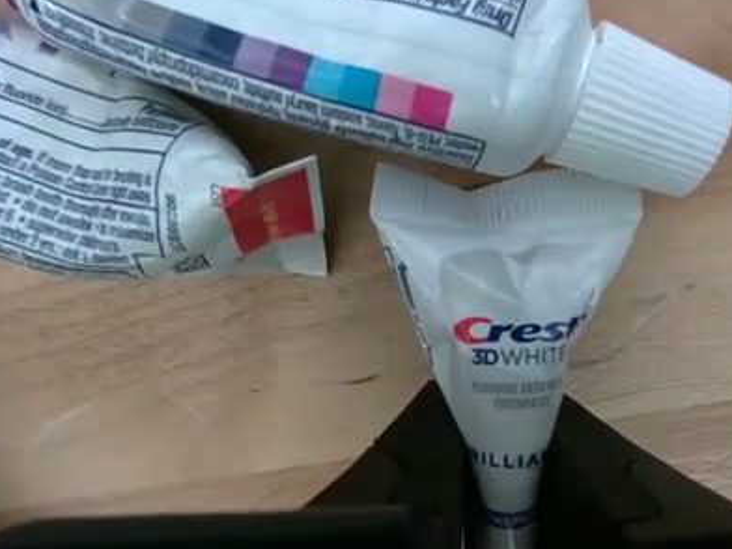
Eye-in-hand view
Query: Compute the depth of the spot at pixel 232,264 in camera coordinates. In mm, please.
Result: 84 millimeters from the camera.
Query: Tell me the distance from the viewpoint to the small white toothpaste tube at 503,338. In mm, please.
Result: Somewhere near 74 millimeters.
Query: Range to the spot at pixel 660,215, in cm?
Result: 8.3 centimeters or so.
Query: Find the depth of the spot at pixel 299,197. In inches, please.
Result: It's 3.1 inches away.
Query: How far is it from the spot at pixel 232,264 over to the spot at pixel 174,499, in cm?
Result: They're about 6.7 centimeters apart.
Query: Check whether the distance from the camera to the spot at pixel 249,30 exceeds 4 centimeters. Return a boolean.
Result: True
